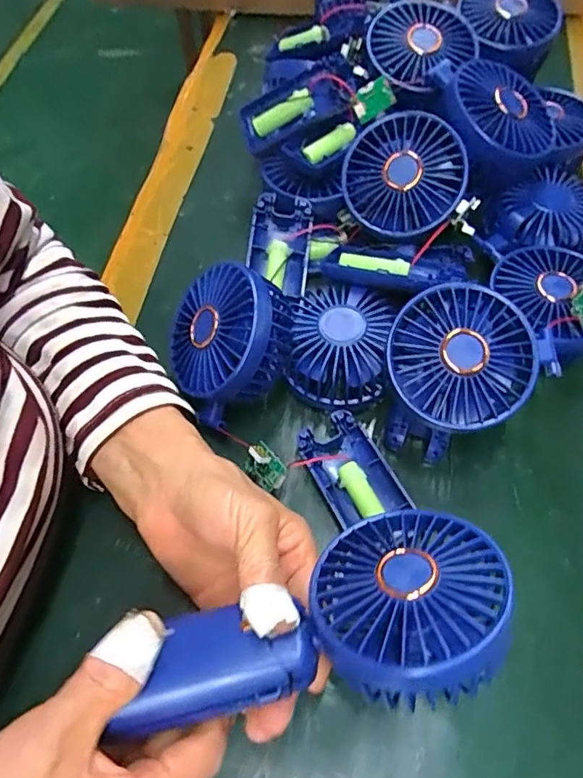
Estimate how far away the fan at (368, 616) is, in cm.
24.1
